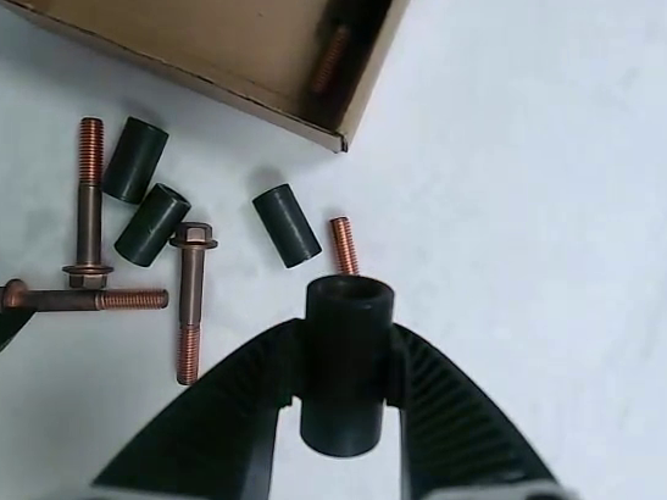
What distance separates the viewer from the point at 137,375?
0.263 m

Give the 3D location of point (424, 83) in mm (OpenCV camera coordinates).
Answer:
(41, -74, 243)

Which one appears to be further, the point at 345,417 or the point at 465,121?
the point at 465,121

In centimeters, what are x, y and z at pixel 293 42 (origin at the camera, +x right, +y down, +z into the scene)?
(-1.7, -9.0, 24.2)

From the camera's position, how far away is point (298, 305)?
0.256 metres

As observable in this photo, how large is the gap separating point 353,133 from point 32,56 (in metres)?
0.147

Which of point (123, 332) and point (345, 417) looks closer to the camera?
point (345, 417)

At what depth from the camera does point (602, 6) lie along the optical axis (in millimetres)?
236

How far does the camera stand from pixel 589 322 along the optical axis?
0.822 ft

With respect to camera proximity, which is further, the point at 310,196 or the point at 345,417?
the point at 310,196

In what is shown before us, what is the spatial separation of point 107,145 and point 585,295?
0.227 meters

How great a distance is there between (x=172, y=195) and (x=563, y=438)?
213mm

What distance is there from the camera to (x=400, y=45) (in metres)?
0.242

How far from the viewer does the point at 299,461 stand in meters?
0.264

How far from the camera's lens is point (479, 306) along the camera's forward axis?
252 millimetres

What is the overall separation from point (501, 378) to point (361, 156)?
123 mm

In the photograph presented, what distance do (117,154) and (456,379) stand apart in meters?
0.185

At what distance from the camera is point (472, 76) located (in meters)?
0.242

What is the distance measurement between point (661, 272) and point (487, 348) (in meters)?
0.087

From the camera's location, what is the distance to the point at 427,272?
0.252 meters

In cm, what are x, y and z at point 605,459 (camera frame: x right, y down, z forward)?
(13.1, 10.1, 25.7)
